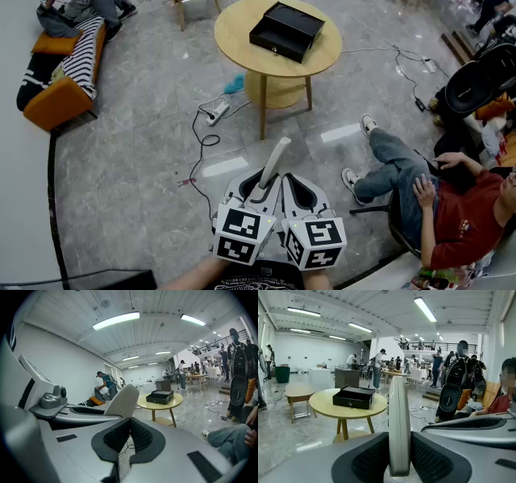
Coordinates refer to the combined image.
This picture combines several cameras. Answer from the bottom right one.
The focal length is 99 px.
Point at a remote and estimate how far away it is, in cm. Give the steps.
Position in the image: (398, 426)
Edge pixels: (388, 426), (410, 426)
Apparent size = 410 - 388 = 22 px
Physical size ≈ 2.3 cm
Depth = focal length · physical size / apparent size = 99 · 2.3 / 22 = 10.3 cm
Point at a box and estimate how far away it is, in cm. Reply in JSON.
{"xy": [354, 396], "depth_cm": 77.4}
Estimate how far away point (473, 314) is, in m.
2.467
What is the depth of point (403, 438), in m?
0.094
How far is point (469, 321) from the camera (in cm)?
296.8
